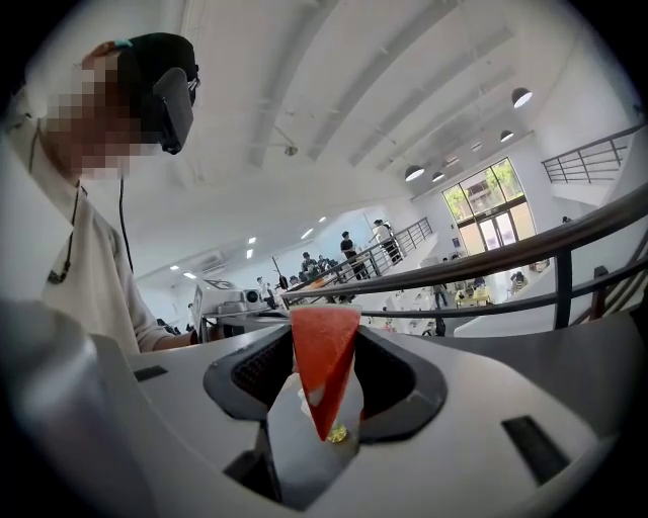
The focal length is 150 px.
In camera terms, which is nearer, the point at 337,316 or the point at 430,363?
the point at 430,363

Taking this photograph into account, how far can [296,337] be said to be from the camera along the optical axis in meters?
0.082

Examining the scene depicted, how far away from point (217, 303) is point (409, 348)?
0.209 m

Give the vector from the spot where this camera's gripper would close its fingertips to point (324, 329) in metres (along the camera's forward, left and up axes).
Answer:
(-0.022, -0.006, 0.010)

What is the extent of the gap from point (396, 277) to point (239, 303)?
0.614 meters

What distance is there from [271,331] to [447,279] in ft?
1.744

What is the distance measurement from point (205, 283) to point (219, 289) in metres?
0.029

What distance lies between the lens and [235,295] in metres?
0.193

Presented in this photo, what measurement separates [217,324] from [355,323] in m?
0.169

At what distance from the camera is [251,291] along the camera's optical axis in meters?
0.207

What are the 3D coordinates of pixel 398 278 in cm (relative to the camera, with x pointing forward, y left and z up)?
(61.4, -31.2, -9.7)

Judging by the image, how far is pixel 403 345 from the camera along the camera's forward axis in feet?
0.208

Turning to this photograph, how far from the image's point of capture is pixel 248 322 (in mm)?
145

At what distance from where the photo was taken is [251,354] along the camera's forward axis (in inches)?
2.26

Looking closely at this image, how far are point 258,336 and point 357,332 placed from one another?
0.056 m

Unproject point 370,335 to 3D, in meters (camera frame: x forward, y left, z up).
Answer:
(0.077, -0.025, -0.044)

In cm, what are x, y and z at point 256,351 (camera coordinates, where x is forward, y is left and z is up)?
(6.0, 3.2, -4.4)

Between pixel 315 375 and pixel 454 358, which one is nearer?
pixel 454 358

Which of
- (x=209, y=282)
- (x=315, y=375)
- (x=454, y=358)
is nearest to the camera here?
(x=454, y=358)

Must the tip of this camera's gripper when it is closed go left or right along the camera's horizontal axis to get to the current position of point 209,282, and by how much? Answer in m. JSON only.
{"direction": "left", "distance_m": 0.161}

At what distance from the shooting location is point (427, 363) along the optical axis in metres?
0.049

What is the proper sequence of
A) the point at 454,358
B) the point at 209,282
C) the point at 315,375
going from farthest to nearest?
the point at 209,282
the point at 315,375
the point at 454,358

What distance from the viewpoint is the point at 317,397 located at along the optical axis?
6.7 cm

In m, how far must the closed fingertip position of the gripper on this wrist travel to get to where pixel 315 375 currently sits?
0.037

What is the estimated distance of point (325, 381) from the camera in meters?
0.070

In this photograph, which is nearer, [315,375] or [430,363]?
[430,363]
